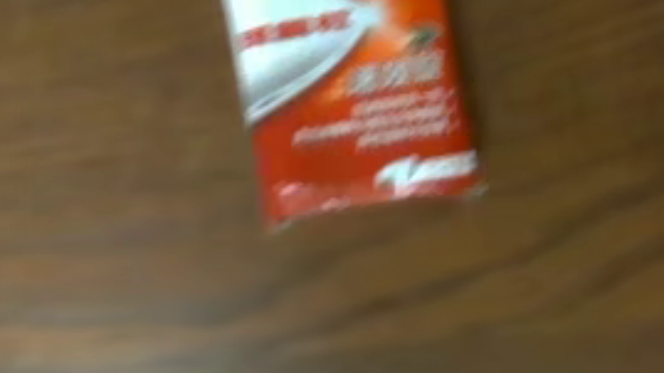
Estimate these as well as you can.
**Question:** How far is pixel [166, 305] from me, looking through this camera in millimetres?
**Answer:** It's 288 millimetres away.

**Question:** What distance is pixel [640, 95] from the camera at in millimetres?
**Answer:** Approximately 295 millimetres.

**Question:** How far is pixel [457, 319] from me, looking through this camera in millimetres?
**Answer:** Roughly 293 millimetres.

